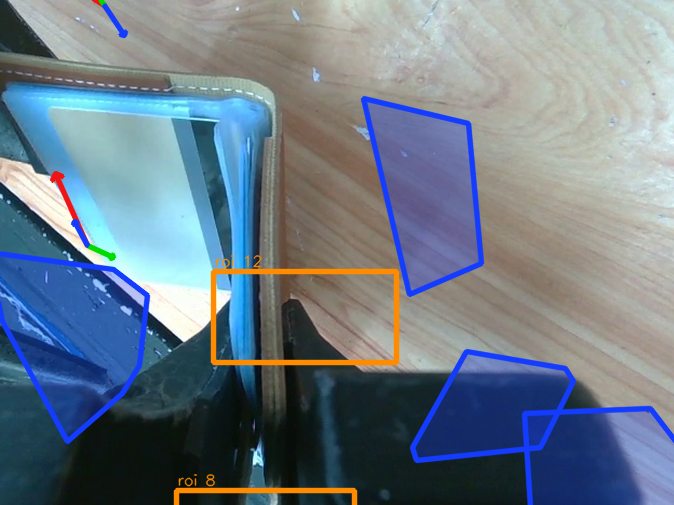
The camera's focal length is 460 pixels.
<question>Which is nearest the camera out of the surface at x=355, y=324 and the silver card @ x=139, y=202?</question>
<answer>the silver card @ x=139, y=202</answer>
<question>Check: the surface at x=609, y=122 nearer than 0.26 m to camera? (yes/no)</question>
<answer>yes</answer>
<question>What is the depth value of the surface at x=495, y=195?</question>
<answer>around 0.147 m</answer>
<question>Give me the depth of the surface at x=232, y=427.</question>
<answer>around 0.092 m</answer>
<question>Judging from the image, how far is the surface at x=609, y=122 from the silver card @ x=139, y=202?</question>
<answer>around 0.134 m</answer>
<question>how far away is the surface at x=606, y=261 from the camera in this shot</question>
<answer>around 0.140 m</answer>
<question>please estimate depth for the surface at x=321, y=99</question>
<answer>around 0.162 m</answer>
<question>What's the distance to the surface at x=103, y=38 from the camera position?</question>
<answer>around 0.196 m</answer>
